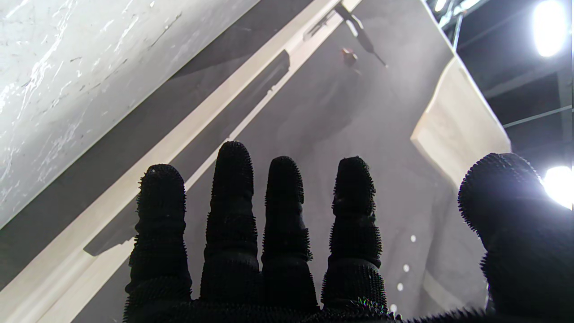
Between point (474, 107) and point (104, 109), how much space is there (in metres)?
1.29

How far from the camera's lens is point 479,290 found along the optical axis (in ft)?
2.81

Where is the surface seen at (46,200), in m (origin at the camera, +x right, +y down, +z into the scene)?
(-0.360, 0.055, 0.368)

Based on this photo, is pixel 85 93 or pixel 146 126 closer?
pixel 85 93

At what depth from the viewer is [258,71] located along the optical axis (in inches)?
23.63

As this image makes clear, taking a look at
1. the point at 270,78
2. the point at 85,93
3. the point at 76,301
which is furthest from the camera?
the point at 270,78

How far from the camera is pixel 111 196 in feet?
1.35

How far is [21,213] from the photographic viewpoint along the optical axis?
0.35m

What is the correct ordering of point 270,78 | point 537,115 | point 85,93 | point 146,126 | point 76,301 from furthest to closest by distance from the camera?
point 537,115 → point 270,78 → point 146,126 → point 76,301 → point 85,93

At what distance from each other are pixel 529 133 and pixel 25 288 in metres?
3.91

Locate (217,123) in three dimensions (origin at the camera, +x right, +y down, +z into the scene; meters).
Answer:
(-0.142, -0.088, 0.531)

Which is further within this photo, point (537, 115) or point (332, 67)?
point (537, 115)

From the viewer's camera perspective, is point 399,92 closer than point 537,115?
Yes

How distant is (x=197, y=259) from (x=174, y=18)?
0.40m

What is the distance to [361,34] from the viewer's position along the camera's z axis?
782mm

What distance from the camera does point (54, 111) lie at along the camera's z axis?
282mm

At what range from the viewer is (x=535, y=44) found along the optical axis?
2516 millimetres

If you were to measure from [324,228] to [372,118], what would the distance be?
0.37 meters

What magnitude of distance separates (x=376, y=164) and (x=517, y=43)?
3.25m

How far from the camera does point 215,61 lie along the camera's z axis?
553 mm

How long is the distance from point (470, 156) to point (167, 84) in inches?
42.63

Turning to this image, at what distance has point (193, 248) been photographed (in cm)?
45.6

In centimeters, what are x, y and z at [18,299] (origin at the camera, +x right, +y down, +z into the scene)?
(-36.7, 18.8, 33.0)
